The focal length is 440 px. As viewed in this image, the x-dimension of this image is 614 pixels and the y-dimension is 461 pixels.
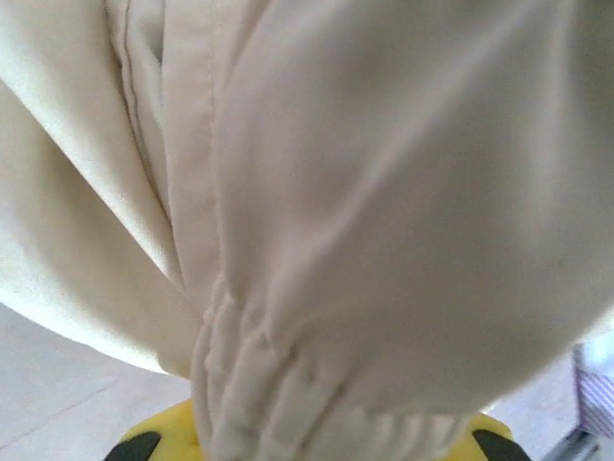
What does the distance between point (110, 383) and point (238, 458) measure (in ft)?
0.69

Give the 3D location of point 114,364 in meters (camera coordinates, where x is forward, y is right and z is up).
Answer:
(0.240, -0.104, -0.072)

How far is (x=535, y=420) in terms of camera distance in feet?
1.66

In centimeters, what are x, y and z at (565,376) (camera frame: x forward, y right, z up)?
(54.7, 32.4, -18.3)

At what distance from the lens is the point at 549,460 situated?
52.4 cm

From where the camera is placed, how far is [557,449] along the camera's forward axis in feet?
1.76

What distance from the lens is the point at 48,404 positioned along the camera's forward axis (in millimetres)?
222

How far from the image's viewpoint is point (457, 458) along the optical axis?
2.25 inches

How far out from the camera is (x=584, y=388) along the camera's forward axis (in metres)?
0.59

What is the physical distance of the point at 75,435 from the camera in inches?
9.01

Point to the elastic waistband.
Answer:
[295,395]

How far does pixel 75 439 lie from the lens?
0.23 meters

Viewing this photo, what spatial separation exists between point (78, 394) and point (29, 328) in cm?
4.3
